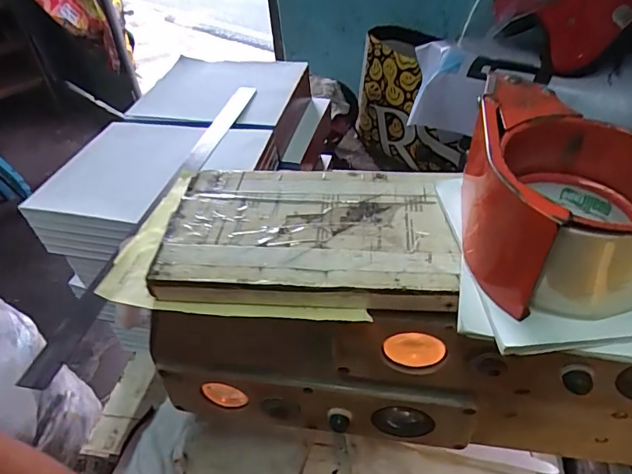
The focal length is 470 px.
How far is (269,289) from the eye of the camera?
0.249 metres

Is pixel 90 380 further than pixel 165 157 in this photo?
Yes

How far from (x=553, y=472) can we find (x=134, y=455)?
390mm

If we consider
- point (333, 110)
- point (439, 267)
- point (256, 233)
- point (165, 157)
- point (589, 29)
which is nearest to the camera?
point (439, 267)

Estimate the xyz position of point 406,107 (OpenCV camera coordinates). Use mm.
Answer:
(221, -318, 1146)

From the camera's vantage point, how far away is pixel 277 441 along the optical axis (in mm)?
455

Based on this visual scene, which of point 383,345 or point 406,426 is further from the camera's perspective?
point 406,426

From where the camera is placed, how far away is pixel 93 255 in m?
0.461

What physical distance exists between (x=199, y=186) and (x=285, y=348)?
4.83 inches

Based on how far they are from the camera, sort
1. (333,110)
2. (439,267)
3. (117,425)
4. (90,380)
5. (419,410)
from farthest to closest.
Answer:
(90,380) → (333,110) → (117,425) → (419,410) → (439,267)

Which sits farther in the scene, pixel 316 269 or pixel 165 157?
pixel 165 157

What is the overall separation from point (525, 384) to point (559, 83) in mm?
626

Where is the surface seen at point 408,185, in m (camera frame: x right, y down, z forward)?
(0.059, -0.033, 0.298)

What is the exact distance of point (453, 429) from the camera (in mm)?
334

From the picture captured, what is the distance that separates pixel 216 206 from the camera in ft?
0.972

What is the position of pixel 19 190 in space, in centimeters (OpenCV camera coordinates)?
(-151.8, -23.7, 237.3)

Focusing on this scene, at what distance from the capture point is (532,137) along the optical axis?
0.234 meters

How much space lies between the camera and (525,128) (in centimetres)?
22.9

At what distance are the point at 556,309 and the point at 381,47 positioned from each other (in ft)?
3.347

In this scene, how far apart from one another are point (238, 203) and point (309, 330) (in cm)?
9.2

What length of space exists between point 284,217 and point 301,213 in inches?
0.42

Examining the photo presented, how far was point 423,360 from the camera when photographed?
29.0cm

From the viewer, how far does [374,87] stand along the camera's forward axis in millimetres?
1214
